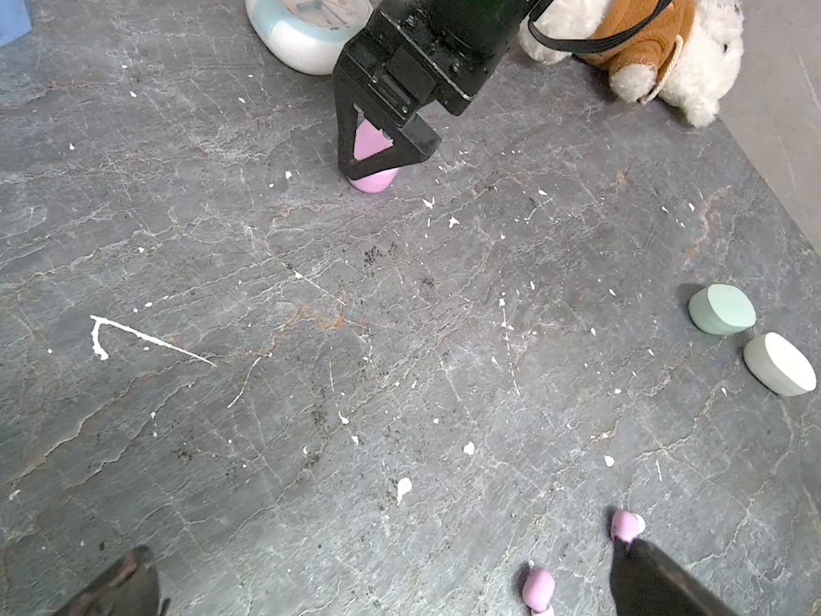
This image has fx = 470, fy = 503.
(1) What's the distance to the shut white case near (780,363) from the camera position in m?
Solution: 0.417 metres
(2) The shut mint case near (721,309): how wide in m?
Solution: 0.059 metres
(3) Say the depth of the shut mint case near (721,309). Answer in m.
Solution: 0.417 metres
